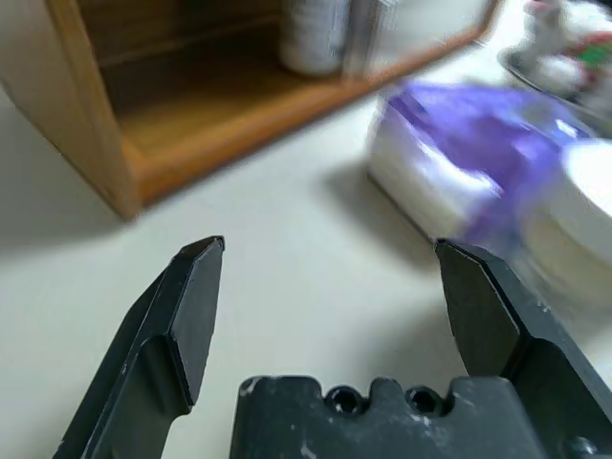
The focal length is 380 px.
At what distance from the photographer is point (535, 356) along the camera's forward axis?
0.229 ft

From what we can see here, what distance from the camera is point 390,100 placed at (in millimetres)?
229

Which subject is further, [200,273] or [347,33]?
[347,33]

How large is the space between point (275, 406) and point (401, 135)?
0.627 ft

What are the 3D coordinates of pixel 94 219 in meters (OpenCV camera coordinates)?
(-0.112, -0.006, 0.197)

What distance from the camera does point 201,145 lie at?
211mm

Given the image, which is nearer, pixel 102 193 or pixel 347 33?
pixel 102 193

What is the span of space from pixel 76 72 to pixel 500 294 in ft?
0.526

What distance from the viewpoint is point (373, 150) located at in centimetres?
23.9

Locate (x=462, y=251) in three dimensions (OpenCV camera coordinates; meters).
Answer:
(0.040, 0.005, 0.098)

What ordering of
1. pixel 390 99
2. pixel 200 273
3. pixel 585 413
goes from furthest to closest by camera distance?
pixel 390 99 > pixel 200 273 > pixel 585 413

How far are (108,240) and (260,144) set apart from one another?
4.28 inches

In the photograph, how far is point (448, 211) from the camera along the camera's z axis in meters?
0.199

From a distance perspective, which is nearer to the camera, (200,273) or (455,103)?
(200,273)

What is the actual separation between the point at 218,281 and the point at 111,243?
0.360ft

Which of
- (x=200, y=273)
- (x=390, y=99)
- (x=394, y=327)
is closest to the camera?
(x=200, y=273)

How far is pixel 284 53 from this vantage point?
0.304 m

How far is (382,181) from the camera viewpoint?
23.4cm

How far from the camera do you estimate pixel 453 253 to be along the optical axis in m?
0.101

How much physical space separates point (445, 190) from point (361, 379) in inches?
4.28

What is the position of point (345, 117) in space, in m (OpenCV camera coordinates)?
(0.029, -0.087, 0.285)

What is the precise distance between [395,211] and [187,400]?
0.539 feet

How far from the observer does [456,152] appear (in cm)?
19.6
